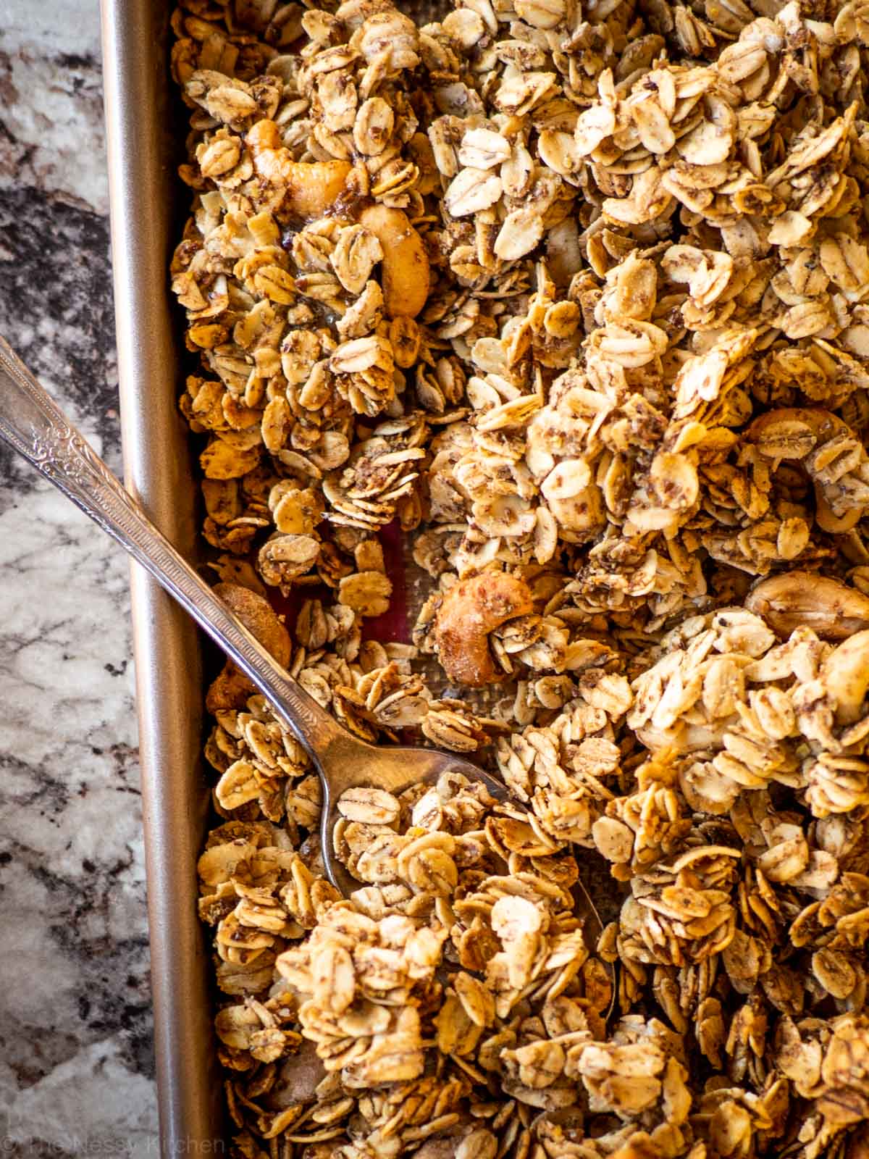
The z-distance from the camera to the cashew nut @ (258, 627) is 33 cm.
Between the cashew nut @ (258, 627) and the whole cashew @ (399, 260), the distance is 8 cm.
The depth of the whole cashew @ (399, 260) is 32 cm.
